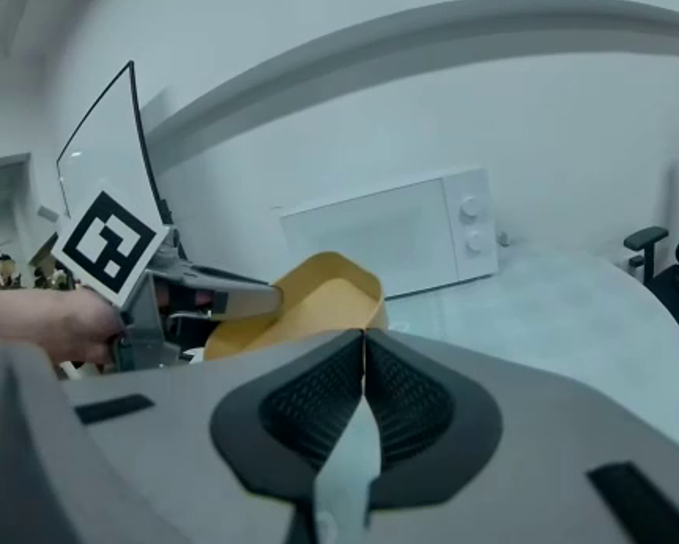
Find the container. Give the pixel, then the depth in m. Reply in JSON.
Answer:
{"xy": [317, 292], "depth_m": 0.274}

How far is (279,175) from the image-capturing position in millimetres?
880

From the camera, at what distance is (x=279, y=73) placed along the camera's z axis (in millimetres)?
668

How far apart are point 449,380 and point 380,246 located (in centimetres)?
43.6

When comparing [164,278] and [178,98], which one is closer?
[164,278]

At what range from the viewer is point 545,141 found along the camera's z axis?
0.549 meters

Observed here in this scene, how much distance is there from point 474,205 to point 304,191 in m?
0.649

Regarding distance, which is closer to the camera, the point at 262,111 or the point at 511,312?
the point at 511,312

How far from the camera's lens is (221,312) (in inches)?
7.71

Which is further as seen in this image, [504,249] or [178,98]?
[178,98]

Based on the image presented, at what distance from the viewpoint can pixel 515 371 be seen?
0.069 metres

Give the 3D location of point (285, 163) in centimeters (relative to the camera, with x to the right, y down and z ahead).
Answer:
(-21.6, -41.0, 84.9)

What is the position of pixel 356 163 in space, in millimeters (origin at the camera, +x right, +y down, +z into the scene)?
(56, -381, 776)

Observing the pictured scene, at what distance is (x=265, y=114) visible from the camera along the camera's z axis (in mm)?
781

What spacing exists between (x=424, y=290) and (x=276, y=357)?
1.642 feet

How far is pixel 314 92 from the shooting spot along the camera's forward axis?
69.7 centimetres

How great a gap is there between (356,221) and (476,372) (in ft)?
1.405

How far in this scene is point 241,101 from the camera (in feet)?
2.561
